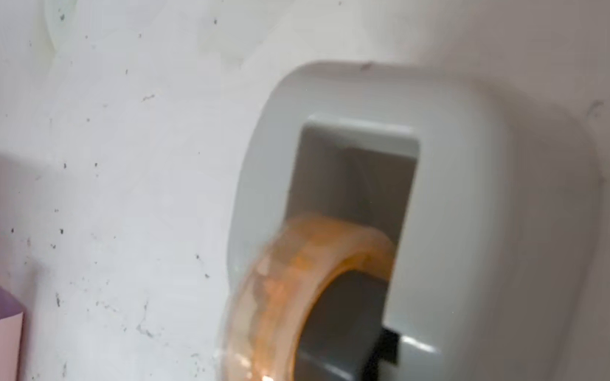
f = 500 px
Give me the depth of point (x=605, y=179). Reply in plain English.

From where the picture was taken, point (x=605, y=179) is about 102 millimetres away.

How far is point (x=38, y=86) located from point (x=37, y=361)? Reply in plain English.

The direct distance between point (x=38, y=86) and point (x=37, y=361) works out to 130 millimetres.

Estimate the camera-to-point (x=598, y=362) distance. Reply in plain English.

The distance between the lens and point (x=598, y=362) is 99 millimetres.

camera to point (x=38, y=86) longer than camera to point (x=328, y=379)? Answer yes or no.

Yes

